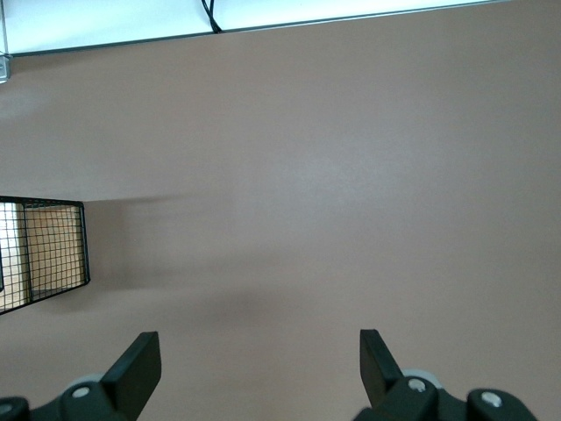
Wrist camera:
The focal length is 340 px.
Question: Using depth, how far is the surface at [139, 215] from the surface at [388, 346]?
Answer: roughly 0.534 m

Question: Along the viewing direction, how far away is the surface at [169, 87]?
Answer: About 0.647 m.

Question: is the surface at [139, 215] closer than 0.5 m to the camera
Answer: No.

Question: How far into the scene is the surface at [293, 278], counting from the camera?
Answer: Roughly 0.640 m.

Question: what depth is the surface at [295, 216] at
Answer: Approximately 0.640 m.

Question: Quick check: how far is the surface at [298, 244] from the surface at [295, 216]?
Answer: Just about 0.053 m.

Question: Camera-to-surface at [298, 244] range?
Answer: Looks like 0.640 m.

